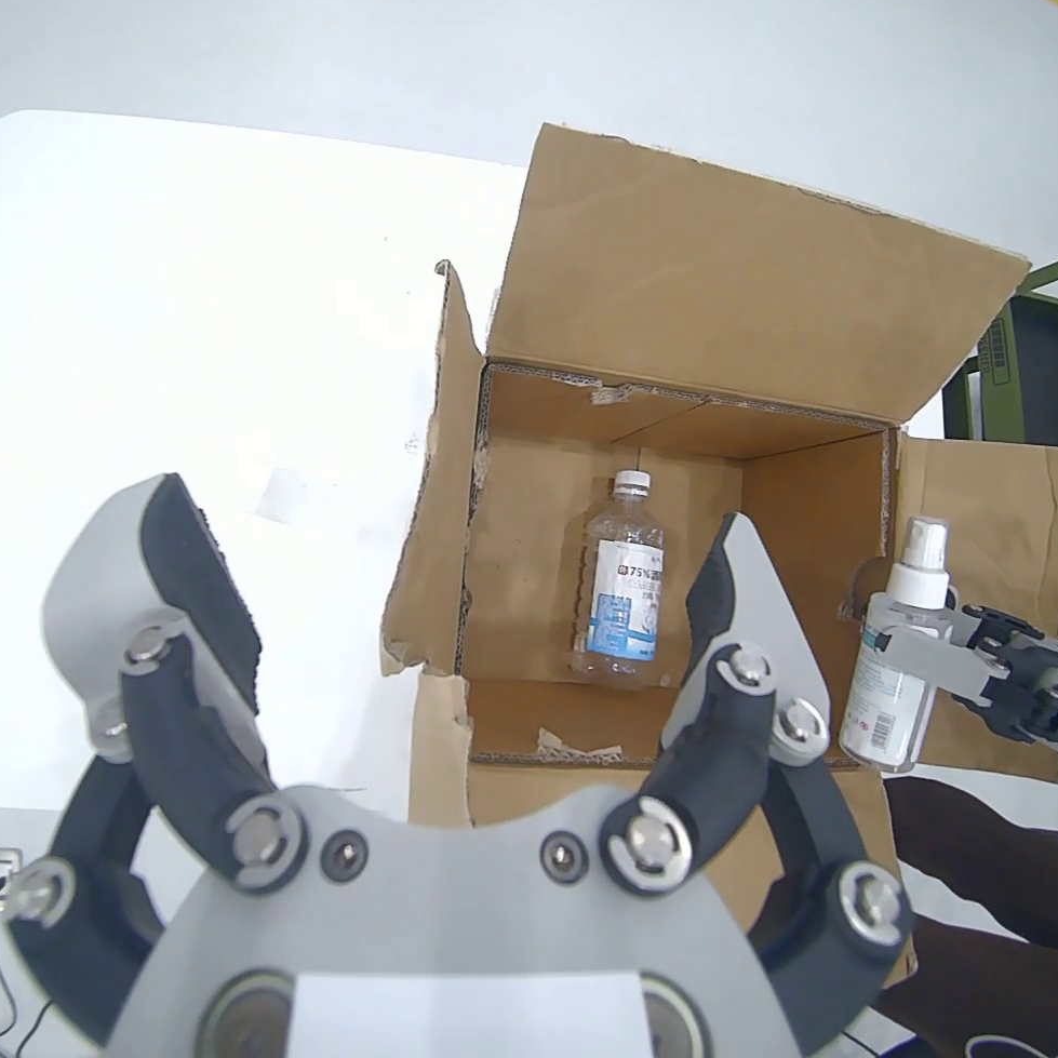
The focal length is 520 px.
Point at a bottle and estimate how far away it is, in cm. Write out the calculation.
Position in the image: (624, 545)
Edges: (614, 685), (623, 471)
Span in pixels = sqrt((623 - 614)^2 + (685 - 471)^2) = 214 px
Actual span: about 17.7 cm
Distance from the camera = focal length * actual span / span in pixels = 520 * 17.7 / 214 = 43.0 cm
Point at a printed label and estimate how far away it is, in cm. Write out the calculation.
Position in the image: (624, 619)
Edges: (620, 656), (632, 544)
Span in pixels = sqrt((632 - 620)^2 + (656 - 544)^2) = 113 px
Actual span: about 8.9 cm
Distance from the camera = focal length * actual span / span in pixels = 520 * 8.9 / 113 = 41.0 cm
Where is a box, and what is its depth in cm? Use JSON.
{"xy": [739, 338], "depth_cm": 30.1}
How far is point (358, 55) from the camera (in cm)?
111.6
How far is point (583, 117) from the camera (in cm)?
119.8
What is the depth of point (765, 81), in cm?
129.9
